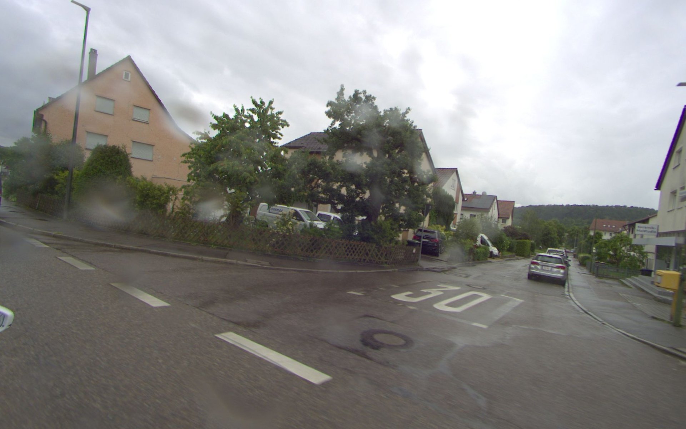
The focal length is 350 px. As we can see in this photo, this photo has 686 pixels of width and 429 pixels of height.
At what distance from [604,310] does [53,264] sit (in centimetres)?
1483

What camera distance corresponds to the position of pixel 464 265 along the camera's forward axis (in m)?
23.7

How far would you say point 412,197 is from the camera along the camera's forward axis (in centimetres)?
1704

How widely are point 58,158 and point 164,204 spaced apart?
8564 millimetres

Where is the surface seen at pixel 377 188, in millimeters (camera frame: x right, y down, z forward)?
(1377, -1434, 14582)

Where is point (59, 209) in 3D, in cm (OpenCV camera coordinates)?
(-1214, -60, 1502)

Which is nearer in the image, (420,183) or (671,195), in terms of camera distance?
(420,183)

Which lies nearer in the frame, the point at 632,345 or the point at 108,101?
the point at 632,345

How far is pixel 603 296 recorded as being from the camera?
49.4ft

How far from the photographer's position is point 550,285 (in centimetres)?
1744

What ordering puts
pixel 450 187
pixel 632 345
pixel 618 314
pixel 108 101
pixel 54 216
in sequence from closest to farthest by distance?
1. pixel 632 345
2. pixel 618 314
3. pixel 54 216
4. pixel 108 101
5. pixel 450 187

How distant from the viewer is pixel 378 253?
1461cm

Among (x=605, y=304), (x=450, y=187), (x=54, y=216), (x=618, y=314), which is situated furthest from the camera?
(x=450, y=187)

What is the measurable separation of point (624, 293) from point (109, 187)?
76.0ft

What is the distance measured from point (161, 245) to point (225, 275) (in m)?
3.91

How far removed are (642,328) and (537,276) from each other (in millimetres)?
10904

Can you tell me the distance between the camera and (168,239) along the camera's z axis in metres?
12.8

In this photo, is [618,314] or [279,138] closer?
[618,314]

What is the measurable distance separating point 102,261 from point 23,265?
1.52 meters

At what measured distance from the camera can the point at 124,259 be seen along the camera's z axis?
8.81 meters

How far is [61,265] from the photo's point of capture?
6.96 meters

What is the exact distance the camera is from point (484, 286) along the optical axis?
12857 mm

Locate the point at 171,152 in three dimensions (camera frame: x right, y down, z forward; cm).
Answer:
(-1384, -554, 2815)
